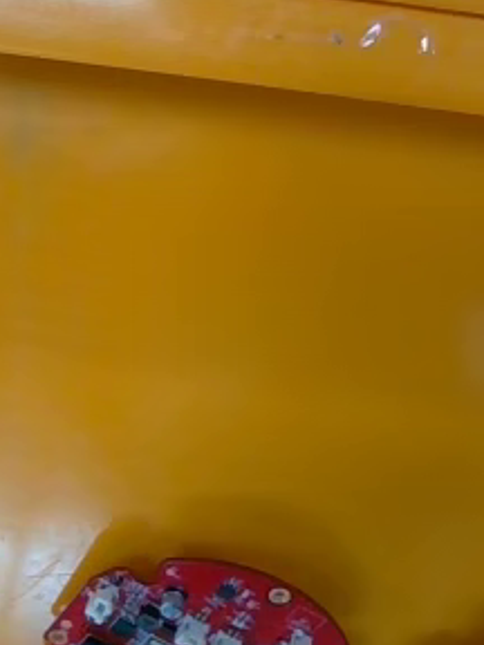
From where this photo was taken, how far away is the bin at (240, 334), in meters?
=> 0.234
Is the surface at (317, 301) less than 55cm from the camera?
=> yes
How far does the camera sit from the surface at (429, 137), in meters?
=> 0.217
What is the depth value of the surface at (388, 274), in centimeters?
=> 23.0
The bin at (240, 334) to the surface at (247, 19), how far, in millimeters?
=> 104
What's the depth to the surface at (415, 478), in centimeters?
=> 25.2
